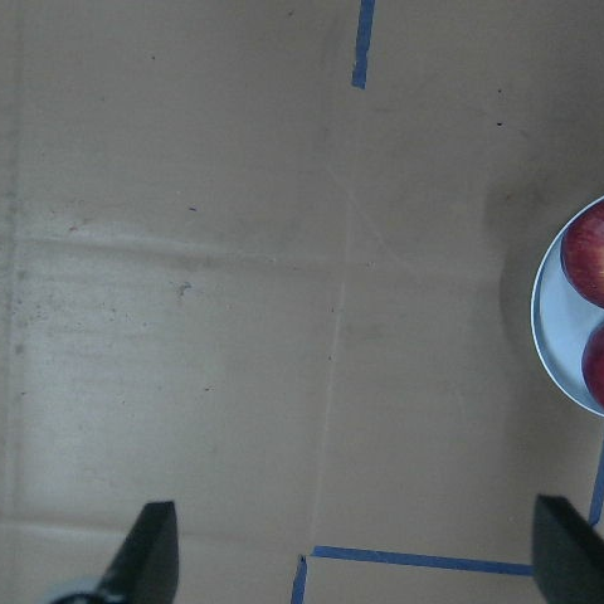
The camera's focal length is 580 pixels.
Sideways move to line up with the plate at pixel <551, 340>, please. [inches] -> Measured left/right from the fingertips, the plate at pixel <551, 340> sits 7.0 inches right.
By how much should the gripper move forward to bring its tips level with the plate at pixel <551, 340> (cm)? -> The forward offset of the plate at pixel <551, 340> from the gripper's fingertips along the tool axis is 29.9 centimetres.
